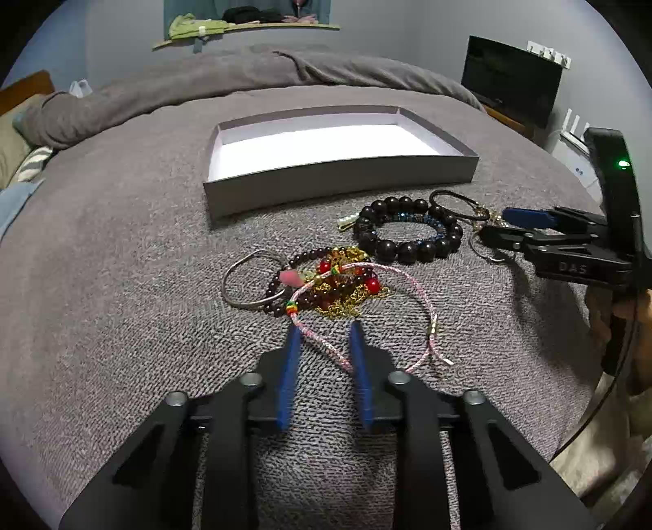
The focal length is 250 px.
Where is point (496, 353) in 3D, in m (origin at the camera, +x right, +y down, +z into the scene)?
(0.106, 0.052, 0.123)

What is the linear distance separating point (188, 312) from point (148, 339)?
32 mm

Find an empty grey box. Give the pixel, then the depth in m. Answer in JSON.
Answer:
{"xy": [338, 179], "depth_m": 0.206}

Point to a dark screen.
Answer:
(514, 78)

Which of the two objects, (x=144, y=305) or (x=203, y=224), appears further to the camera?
(x=203, y=224)

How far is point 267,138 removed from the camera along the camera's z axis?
313 millimetres

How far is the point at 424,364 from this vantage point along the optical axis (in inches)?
4.66

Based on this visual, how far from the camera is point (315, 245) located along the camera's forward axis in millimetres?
181

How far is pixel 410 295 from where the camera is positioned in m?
0.147

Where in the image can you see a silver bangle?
(245,281)

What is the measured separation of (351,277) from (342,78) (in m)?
0.757

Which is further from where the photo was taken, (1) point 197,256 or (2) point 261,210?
(2) point 261,210

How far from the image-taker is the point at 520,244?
0.482 ft

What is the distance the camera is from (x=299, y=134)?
1.056 feet

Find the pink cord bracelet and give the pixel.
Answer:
(421, 293)

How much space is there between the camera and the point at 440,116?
18.55 inches

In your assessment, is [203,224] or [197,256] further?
[203,224]

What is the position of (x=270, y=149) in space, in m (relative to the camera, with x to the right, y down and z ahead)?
(-0.071, -0.154, 0.289)

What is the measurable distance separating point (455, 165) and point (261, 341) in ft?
0.834

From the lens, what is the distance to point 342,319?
136 mm

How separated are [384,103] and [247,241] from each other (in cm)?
53.0

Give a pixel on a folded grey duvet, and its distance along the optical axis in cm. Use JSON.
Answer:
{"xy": [245, 82], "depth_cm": 55.1}
